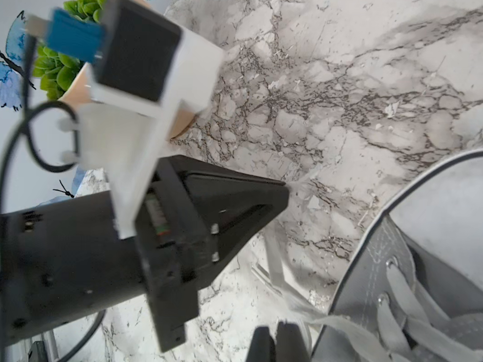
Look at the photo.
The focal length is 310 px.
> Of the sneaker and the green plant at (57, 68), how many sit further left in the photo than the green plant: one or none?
none
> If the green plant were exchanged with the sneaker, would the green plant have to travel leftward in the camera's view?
no
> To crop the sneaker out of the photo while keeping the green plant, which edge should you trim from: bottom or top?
bottom
